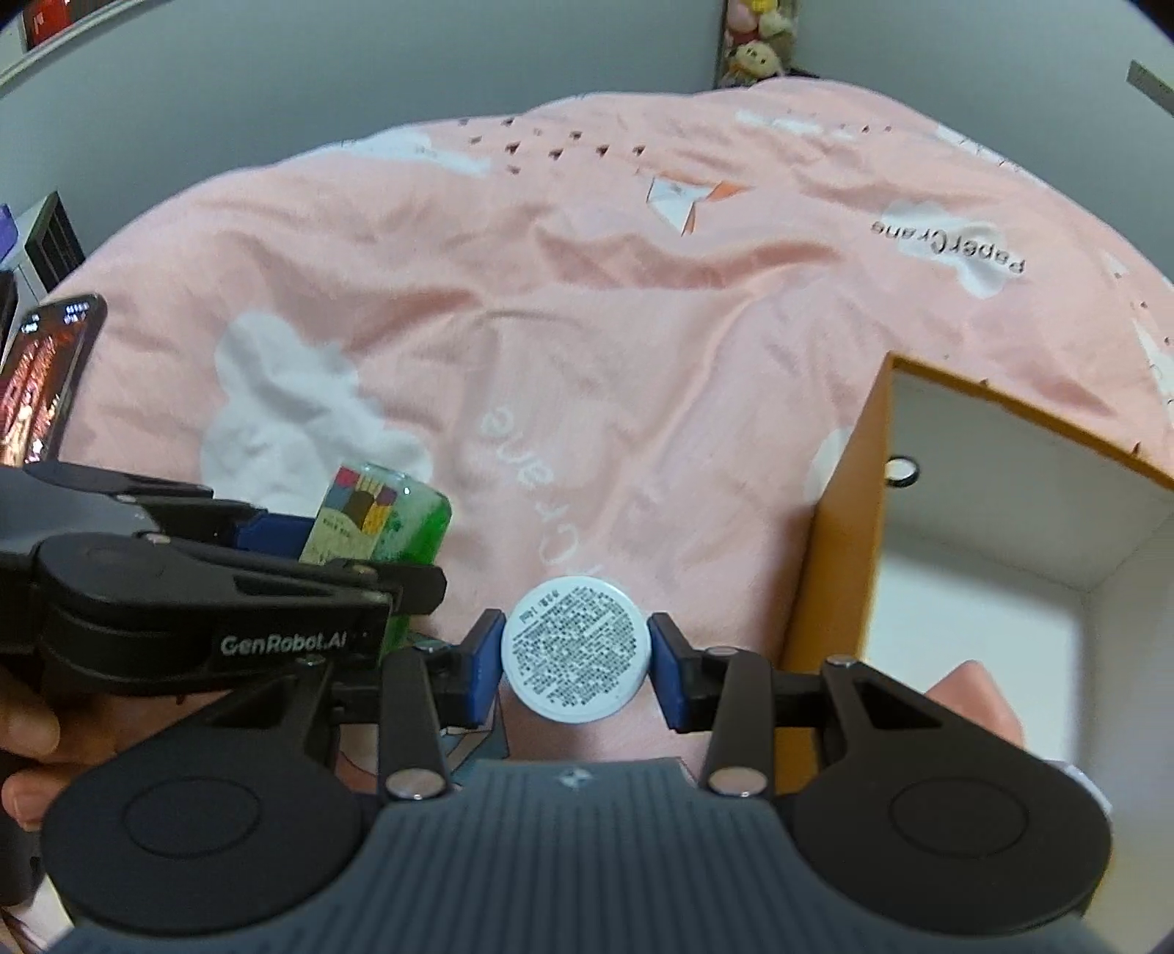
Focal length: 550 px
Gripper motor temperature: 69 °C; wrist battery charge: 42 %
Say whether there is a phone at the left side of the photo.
Yes, there is a phone at the left side.

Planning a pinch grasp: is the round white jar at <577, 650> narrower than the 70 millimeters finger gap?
yes

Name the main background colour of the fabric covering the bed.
The fabric is mainly pink.

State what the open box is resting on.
The patterned bedspread

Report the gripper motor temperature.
69 °C

